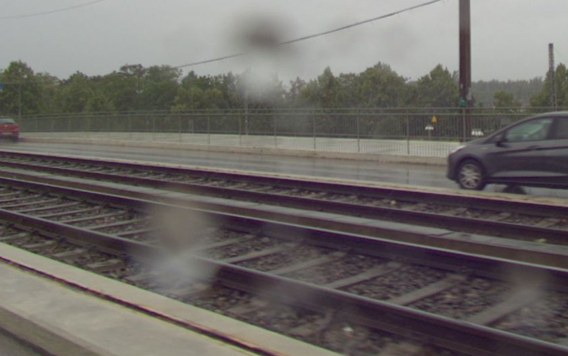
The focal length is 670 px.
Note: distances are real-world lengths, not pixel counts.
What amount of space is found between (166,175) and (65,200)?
387 centimetres

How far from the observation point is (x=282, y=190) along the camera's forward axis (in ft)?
38.8

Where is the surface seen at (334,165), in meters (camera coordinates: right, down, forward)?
(1.66, -0.40, 21.93)

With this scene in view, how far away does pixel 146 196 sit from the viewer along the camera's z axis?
34.0 feet

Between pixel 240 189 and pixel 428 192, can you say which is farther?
pixel 240 189

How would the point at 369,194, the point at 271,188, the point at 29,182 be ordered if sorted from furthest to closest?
the point at 29,182, the point at 271,188, the point at 369,194

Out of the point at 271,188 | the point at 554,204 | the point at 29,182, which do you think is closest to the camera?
the point at 554,204

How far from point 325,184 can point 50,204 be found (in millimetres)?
4477

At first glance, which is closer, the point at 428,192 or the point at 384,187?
the point at 428,192

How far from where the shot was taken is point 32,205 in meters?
11.0

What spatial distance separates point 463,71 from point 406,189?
1380cm

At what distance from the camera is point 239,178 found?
1272cm

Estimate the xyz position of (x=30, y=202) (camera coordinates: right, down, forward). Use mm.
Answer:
(-3911, 324, 11312)

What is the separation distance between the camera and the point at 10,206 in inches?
428

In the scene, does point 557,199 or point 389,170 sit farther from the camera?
point 389,170

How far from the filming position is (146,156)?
30611 millimetres

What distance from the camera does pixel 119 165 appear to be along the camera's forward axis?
1780 centimetres

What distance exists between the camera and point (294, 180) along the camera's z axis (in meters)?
12.9

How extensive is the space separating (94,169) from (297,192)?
7.14 metres

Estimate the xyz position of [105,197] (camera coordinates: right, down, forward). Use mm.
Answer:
(-2767, 269, 11248)

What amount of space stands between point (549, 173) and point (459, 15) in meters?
14.2

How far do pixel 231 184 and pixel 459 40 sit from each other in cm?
1397

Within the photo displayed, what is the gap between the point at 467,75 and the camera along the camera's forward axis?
2371 centimetres
